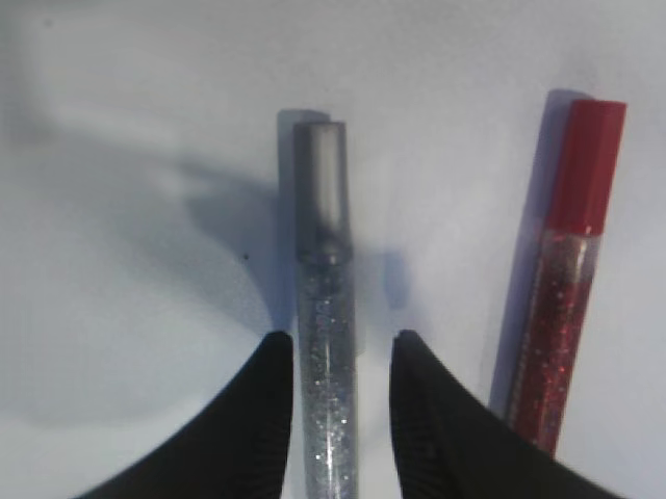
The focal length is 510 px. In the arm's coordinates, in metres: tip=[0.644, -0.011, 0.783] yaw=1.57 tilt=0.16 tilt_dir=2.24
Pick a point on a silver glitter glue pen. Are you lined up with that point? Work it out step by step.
Silver glitter glue pen: pixel (325, 281)
Spot straight below the gripper: (338, 350)
Offset right in the picture: about -0.004 m
Offset up in the picture: about 0.019 m
Picture right, in the arm's axes = (cos(yaw), sin(yaw)) = (cos(1.57), sin(1.57)) = (0.001, 1.000)
Picture up, in the arm's axes = (-sin(yaw), cos(yaw)) = (-1.000, 0.001)
Move = offset right * picture right + offset up * picture up = -0.004 * (0.001, 1.000) + 0.019 * (-1.000, 0.001) = (-0.019, -0.004) m
Target = tip + move = (0.644, -0.011) + (-0.019, -0.004) = (0.625, -0.015) m
Length of the move = sqrt((-0.019)^2 + (-0.004)^2) = 0.019 m
Lined up (within 0.02 m)? 0.019 < 0.02, so yes
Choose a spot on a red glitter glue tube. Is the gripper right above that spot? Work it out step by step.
Red glitter glue tube: pixel (577, 215)
Spot straight below the gripper: (338, 350)
Offset right in the picture: about 0.059 m
Offset up in the picture: about 0.033 m
Picture right, in the arm's axes = (cos(yaw), sin(yaw)) = (cos(1.57), sin(1.57)) = (0.001, 1.000)
Picture up, in the arm's axes = (-sin(yaw), cos(yaw)) = (-1.000, 0.001)
Move = offset right * picture right + offset up * picture up = 0.059 * (0.001, 1.000) + 0.033 * (-1.000, 0.001) = (-0.033, 0.059) m
Target = tip + move = (0.644, -0.011) + (-0.033, 0.059) = (0.611, 0.048) m
Length of the move = sqrt((-0.033)^2 + 0.059^2) = 0.068 m
Lined up (within 0.02 m)? 0.068 >= 0.02, so no
